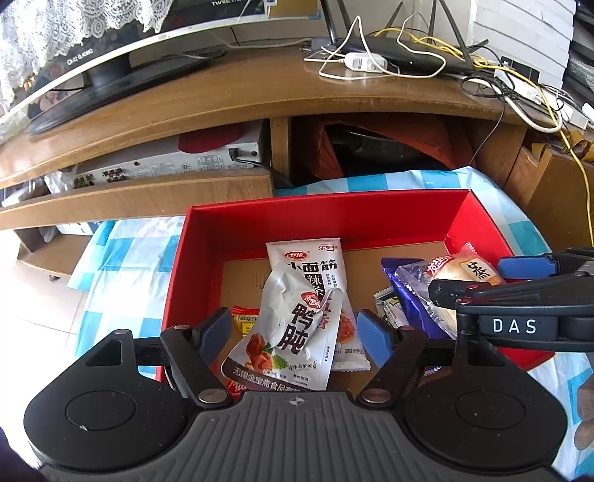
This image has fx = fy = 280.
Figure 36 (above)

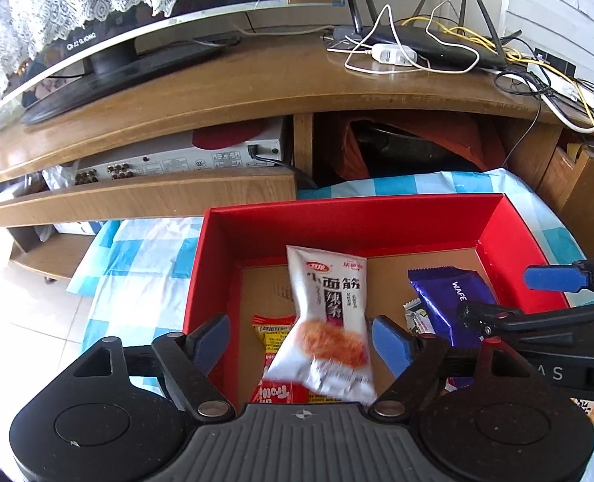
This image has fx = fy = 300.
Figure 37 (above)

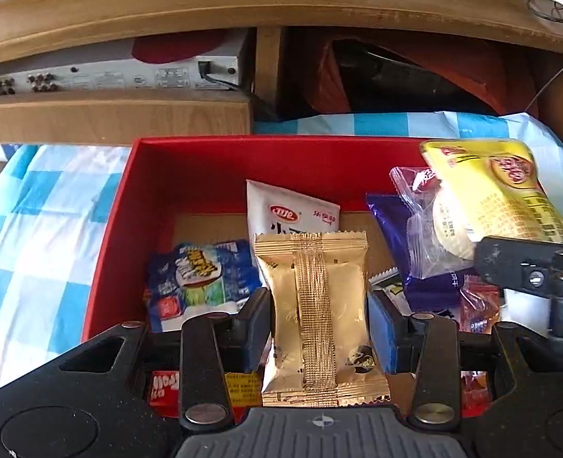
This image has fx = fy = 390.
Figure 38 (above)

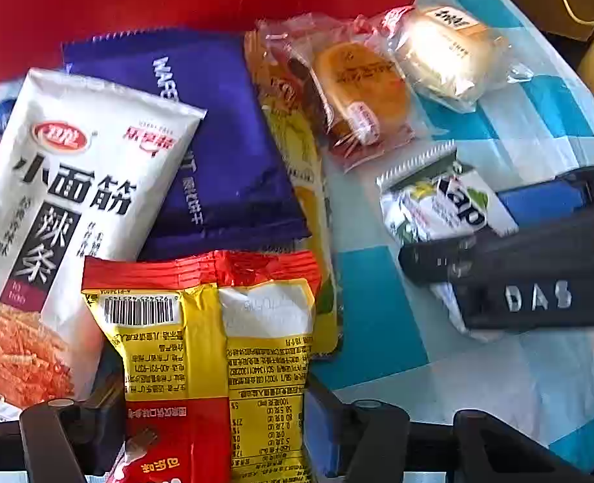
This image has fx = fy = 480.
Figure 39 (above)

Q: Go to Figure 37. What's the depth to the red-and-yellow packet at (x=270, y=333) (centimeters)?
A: 21.0cm
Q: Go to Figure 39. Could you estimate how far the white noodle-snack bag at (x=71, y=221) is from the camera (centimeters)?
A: 14.5cm
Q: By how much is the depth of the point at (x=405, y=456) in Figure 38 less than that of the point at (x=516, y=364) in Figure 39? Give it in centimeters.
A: 15.3cm
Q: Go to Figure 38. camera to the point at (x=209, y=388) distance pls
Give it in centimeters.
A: 7.1cm
